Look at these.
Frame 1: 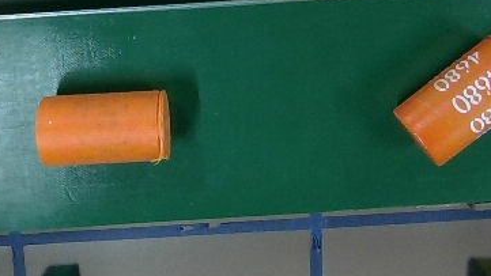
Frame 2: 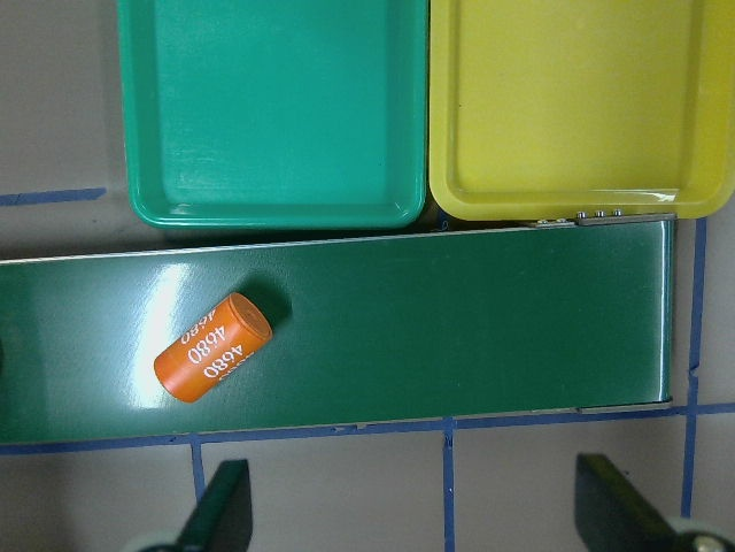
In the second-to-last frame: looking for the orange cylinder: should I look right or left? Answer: right
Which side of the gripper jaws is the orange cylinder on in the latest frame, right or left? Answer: left
